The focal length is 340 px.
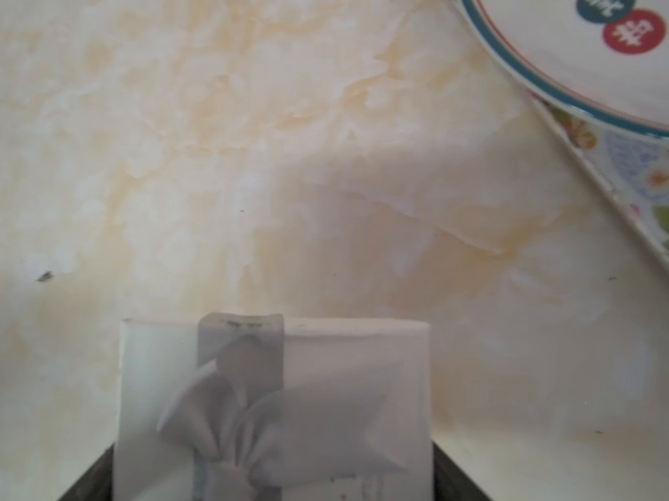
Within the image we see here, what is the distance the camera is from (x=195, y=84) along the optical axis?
0.671 feet

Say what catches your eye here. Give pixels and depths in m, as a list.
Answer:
- plate (614, 71): 0.154 m

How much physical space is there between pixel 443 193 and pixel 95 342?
0.203 metres

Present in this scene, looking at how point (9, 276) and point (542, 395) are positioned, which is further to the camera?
point (9, 276)

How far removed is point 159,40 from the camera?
21.7 cm

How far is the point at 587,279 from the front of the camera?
0.505 feet

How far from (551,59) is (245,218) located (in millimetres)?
144

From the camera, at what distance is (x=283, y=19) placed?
8.00 inches

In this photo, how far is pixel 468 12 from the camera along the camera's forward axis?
0.515ft

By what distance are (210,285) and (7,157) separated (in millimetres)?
204

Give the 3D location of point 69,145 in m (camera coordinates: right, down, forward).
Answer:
(-0.187, -0.070, 0.212)

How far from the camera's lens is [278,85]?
195mm

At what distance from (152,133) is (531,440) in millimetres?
241

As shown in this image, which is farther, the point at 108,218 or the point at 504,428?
the point at 108,218

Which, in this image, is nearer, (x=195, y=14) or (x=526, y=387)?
(x=526, y=387)

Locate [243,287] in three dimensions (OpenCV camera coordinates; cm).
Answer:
(-4.8, 1.8, 17.3)

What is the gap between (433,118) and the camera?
177 mm

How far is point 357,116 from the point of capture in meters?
0.183
